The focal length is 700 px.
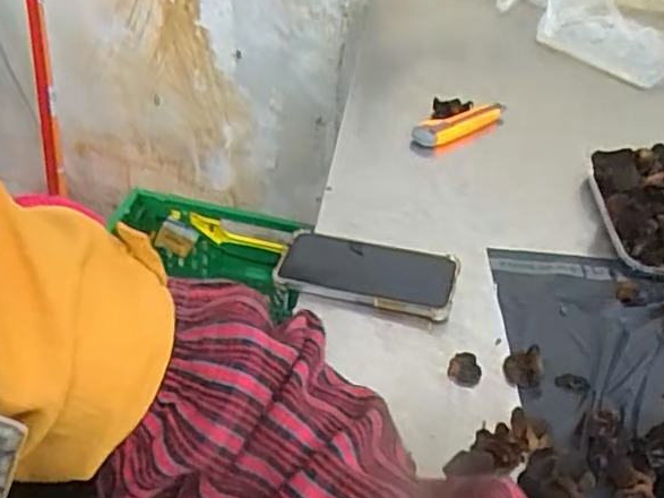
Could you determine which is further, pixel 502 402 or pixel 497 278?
pixel 497 278

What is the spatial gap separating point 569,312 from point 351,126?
398 millimetres

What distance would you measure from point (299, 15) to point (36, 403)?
1.38 meters

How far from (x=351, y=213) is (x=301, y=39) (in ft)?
2.89

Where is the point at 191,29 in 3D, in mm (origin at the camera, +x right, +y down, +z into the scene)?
(-306, -482, 1585)

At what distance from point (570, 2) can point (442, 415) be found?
90.5 centimetres

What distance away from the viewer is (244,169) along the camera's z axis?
5.669 ft

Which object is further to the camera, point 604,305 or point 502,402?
point 604,305

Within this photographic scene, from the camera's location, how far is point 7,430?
23.7cm

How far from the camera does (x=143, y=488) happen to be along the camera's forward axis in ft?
0.95

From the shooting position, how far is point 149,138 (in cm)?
176.0

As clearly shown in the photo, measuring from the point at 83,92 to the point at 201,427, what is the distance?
159.3cm

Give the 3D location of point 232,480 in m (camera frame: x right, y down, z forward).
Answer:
(-0.041, 0.097, 0.290)

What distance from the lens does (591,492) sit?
478 mm

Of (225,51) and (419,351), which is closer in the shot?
(419,351)

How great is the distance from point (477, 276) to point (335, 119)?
95.9 centimetres

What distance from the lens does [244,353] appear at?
0.29m

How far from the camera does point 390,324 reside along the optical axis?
2.070 feet

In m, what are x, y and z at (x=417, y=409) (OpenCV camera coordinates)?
(0.073, 0.134, 0.574)

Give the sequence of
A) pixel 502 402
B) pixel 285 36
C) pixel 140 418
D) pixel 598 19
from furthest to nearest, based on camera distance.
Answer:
pixel 285 36 > pixel 598 19 > pixel 502 402 > pixel 140 418

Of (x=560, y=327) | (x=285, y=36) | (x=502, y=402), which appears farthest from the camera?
(x=285, y=36)

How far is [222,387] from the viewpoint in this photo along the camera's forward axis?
28.8 centimetres

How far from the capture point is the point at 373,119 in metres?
0.91
